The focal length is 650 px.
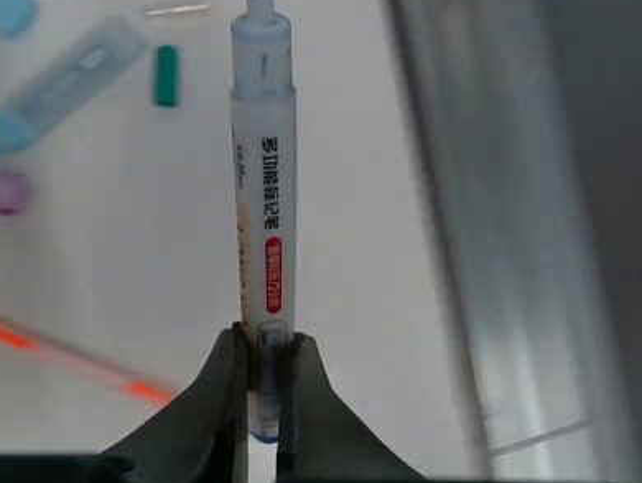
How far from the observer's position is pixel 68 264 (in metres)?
0.312

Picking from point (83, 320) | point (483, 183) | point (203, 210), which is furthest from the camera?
point (483, 183)

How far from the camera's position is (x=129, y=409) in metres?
0.312

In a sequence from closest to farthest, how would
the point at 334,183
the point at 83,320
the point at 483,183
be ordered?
the point at 83,320 → the point at 334,183 → the point at 483,183

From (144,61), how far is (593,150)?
0.944ft

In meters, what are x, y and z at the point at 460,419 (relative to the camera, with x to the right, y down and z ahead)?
(0.080, 0.103, 0.370)

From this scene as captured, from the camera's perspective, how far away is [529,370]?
1.272 ft

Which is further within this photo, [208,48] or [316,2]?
[316,2]

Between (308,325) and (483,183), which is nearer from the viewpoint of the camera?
(308,325)

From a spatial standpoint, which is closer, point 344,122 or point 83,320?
point 83,320

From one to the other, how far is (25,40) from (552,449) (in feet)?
1.216

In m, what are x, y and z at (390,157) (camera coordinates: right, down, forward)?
(0.040, -0.048, 0.379)

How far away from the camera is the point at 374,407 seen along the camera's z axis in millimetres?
354

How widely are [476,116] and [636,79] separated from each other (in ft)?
0.438

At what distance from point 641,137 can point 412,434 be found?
25.7 cm

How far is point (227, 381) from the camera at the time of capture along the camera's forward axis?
10.9 cm

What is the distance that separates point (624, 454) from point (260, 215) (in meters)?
0.379

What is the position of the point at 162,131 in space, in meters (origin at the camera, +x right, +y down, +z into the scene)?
(-0.083, -0.057, 0.337)

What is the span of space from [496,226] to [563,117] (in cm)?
9.1

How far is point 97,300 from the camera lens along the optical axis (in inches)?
12.38

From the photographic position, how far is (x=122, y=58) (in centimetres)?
32.7

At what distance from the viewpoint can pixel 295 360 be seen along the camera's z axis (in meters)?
0.123

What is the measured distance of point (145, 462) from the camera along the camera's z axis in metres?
0.076
